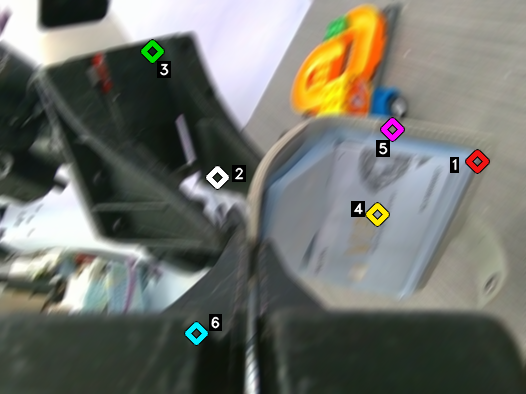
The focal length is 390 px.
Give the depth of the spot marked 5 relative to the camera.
0.151 m.
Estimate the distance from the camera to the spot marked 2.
0.260 m.
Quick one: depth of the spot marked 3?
0.237 m.
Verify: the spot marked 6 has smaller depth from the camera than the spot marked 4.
Yes.
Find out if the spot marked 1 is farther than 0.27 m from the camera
No.
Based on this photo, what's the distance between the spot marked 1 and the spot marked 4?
0.043 m.
